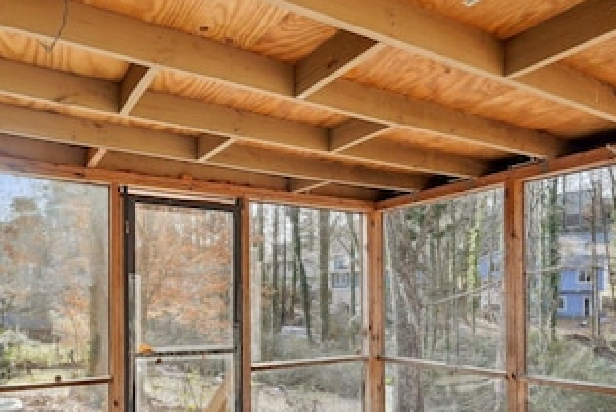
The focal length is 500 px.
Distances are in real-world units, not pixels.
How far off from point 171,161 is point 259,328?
1.54 meters

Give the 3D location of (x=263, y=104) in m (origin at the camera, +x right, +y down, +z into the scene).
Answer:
(-0.24, -0.52, 2.82)

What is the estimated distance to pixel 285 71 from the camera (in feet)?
7.67

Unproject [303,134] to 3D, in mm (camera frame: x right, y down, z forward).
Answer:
(-35, -409, 3164)

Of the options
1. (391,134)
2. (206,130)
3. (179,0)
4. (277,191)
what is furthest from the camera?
(277,191)

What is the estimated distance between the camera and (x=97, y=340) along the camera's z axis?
3465 mm

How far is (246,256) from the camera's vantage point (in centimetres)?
409

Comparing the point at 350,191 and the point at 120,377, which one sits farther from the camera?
the point at 350,191

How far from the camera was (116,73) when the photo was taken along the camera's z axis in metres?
2.44

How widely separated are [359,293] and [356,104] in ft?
8.85

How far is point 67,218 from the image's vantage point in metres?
3.51

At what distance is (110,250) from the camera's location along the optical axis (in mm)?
3571

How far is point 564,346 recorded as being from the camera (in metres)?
4.89

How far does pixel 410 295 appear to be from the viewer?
6.01 meters

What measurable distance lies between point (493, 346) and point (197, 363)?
118 inches

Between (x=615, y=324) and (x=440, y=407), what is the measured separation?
1957 mm

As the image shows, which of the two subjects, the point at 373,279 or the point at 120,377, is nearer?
the point at 120,377

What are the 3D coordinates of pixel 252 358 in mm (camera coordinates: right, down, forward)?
(-468, 1274, 4025)

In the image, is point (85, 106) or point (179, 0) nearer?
point (179, 0)

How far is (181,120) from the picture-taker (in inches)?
107

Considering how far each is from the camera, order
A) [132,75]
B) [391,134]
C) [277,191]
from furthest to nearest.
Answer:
[277,191], [391,134], [132,75]

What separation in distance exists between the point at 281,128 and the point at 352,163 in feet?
3.40

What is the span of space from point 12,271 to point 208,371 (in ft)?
5.16
